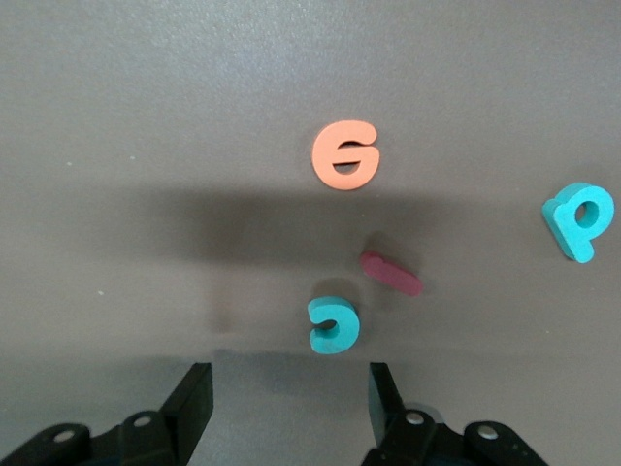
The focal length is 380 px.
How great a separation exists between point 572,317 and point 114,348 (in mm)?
210

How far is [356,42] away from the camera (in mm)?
133

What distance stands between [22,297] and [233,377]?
9.2 centimetres

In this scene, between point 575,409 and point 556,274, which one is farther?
point 575,409

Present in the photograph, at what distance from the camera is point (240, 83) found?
0.13 meters

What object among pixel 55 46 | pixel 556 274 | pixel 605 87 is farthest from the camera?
pixel 556 274

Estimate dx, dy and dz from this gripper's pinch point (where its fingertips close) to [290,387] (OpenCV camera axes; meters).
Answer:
(0.000, 0.008, 0.010)

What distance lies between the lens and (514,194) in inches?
6.13

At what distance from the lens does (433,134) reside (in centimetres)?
14.5

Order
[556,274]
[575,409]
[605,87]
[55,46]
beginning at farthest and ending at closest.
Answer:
1. [575,409]
2. [556,274]
3. [605,87]
4. [55,46]

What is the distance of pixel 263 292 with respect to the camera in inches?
6.26

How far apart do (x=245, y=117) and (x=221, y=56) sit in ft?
0.07

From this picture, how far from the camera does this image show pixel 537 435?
0.20 meters

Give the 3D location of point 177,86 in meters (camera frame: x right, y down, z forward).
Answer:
(-0.048, -0.053, 0.132)

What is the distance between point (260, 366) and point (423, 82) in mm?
136

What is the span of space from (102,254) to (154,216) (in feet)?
0.09

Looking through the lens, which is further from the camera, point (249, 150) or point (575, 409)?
point (575, 409)

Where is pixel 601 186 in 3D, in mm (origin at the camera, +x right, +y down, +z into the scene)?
(122, -21, 158)

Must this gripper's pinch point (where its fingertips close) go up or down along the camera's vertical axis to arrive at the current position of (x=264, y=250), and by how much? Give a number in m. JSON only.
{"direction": "up", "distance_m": 0.057}

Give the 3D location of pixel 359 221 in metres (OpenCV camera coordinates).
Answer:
(0.019, -0.006, 0.153)

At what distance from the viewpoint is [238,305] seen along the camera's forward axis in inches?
6.29

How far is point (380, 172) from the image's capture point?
0.485ft

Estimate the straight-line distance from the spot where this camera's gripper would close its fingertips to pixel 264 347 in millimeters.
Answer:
18

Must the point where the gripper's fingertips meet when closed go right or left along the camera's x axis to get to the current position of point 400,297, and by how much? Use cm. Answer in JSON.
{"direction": "right", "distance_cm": 4.9}

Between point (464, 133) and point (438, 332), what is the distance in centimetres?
8.9

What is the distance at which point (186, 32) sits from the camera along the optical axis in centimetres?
12.7
